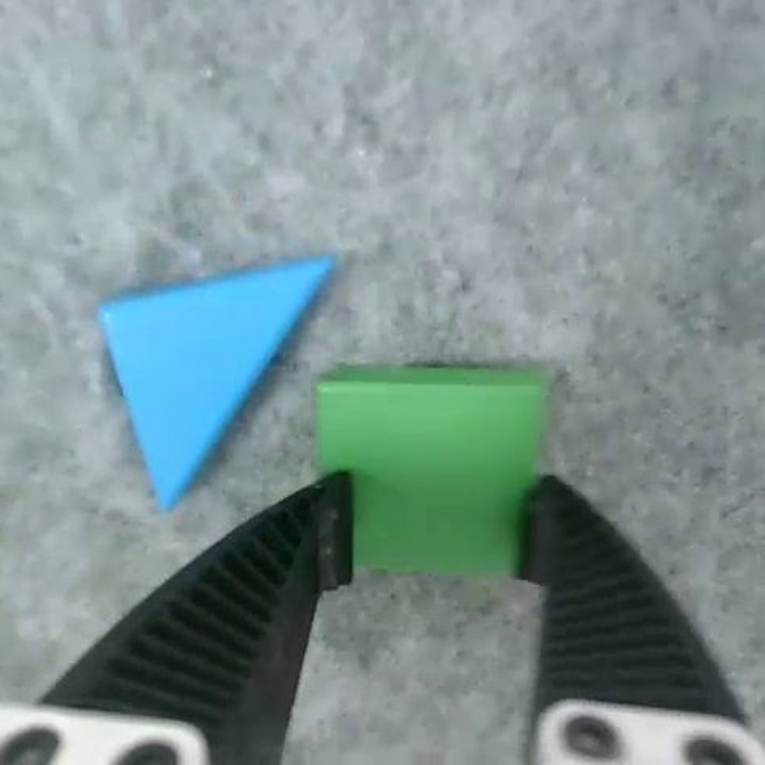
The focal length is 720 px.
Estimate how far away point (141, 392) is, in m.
0.105
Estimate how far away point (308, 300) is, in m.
0.105
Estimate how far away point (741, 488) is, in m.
0.136
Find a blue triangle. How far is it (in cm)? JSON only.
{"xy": [204, 359], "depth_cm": 10.5}
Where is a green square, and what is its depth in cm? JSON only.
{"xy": [431, 448], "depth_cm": 11.2}
